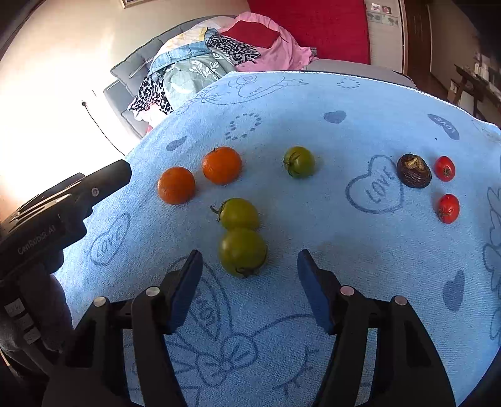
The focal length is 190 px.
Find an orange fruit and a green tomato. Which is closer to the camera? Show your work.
Orange fruit: pixel (221, 166), depth ≈ 17.4 cm
Green tomato: pixel (242, 249), depth ≈ 11.9 cm
Compare the depths: 11.9 < 17.4
Answer: green tomato
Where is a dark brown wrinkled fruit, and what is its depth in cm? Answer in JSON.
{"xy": [411, 164], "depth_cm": 12.9}
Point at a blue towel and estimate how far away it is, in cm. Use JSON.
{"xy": [251, 344], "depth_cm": 10.7}
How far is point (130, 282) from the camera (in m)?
0.151
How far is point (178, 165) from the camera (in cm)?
23.4
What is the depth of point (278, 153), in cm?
20.3
